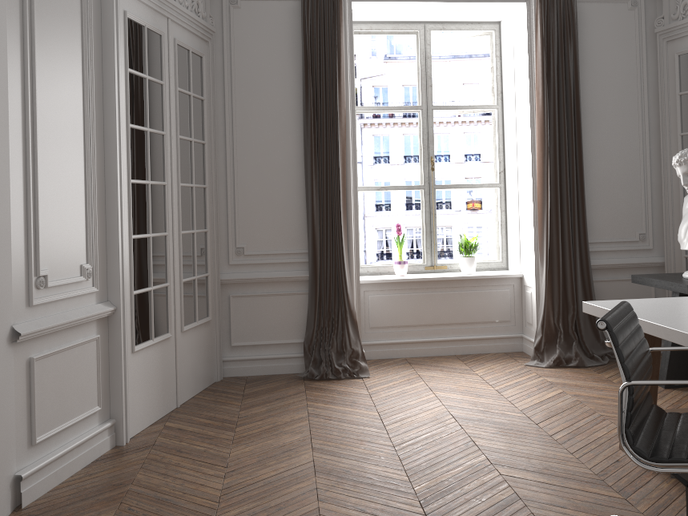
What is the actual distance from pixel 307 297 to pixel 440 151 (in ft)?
14.0

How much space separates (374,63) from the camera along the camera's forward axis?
922cm

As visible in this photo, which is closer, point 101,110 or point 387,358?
point 101,110

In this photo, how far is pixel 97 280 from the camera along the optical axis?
396cm

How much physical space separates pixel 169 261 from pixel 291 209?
129 centimetres

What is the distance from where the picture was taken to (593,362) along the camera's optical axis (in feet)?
18.7

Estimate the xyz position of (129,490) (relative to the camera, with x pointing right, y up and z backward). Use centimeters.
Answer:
(-101, -109, -348)

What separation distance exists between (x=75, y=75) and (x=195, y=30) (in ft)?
5.23

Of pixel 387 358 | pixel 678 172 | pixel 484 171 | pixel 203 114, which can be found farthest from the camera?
pixel 484 171

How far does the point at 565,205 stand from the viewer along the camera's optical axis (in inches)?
227

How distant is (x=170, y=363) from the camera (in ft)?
15.8

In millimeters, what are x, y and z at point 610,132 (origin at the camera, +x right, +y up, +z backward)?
(2277, 1067, -5909)

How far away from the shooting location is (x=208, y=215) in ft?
17.7

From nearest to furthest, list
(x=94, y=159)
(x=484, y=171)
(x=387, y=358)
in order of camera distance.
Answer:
(x=94, y=159), (x=387, y=358), (x=484, y=171)

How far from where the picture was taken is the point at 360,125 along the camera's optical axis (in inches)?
364

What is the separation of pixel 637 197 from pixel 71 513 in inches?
192

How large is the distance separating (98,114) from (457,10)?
346cm

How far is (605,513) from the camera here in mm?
3020

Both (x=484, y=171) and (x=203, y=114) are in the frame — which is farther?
(x=484, y=171)

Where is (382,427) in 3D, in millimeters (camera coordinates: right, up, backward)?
(230, -999, -4293)

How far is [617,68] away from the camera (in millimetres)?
5876

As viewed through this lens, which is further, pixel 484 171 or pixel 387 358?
pixel 484 171

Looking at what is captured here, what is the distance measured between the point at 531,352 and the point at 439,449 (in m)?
2.48
